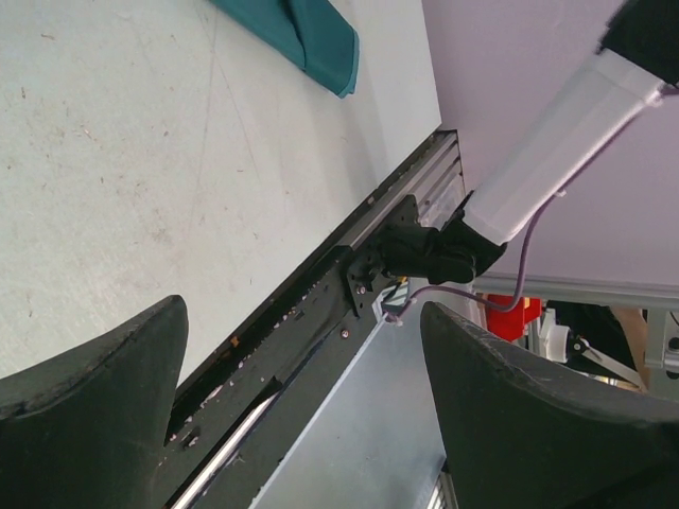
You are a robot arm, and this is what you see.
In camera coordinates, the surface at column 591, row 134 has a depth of 0.38 meters.
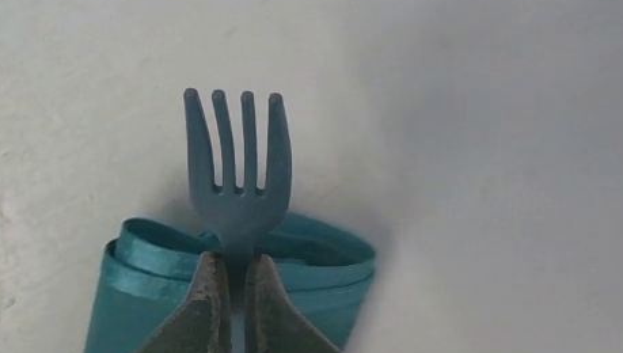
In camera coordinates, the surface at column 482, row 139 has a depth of 0.21 meters.
